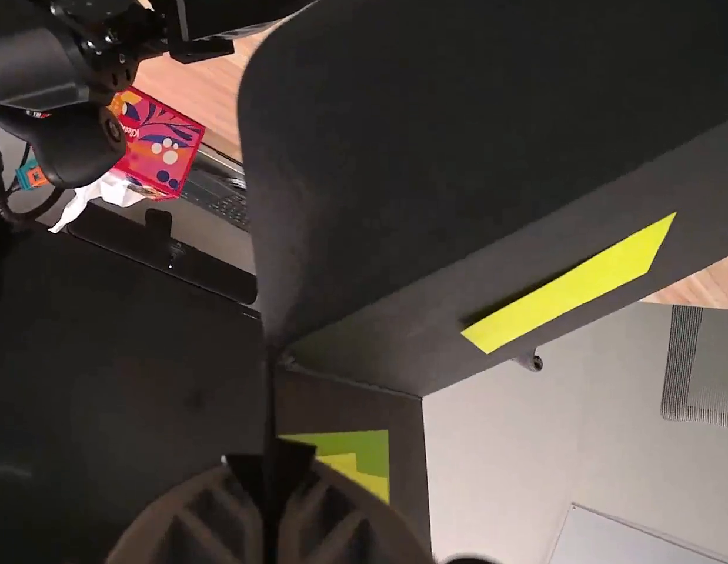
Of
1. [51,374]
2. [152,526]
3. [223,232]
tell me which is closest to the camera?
[152,526]

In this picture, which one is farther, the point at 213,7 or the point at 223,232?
the point at 223,232

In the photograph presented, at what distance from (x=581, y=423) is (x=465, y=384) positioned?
89.0cm

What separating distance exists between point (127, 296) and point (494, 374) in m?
1.51

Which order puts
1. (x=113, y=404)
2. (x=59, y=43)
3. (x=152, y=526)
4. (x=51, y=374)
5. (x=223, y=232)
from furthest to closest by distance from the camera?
(x=223, y=232)
(x=113, y=404)
(x=51, y=374)
(x=59, y=43)
(x=152, y=526)

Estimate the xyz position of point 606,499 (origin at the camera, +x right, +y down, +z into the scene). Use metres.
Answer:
(1.094, 0.952, 2.549)

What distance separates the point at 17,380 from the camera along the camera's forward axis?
102.3 centimetres

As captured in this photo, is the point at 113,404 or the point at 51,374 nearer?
the point at 51,374

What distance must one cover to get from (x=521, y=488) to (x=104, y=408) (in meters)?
1.88

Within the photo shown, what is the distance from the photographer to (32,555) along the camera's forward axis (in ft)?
3.45

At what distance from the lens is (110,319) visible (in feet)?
3.75

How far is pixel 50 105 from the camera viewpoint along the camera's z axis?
253 millimetres

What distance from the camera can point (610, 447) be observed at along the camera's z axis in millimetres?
2627

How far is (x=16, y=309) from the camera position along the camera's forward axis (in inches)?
40.02

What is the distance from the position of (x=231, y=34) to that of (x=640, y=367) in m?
2.75

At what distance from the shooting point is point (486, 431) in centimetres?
224.4

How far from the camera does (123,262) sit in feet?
3.79

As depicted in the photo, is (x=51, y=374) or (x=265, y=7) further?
(x=51, y=374)

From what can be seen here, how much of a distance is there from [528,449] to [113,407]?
1.83 meters

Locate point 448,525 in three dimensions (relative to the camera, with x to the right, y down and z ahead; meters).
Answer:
(0.337, 0.913, 2.146)

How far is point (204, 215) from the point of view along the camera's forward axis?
4.584ft

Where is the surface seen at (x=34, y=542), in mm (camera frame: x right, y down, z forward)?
(-679, 548, 1053)

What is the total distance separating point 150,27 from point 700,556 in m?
2.70
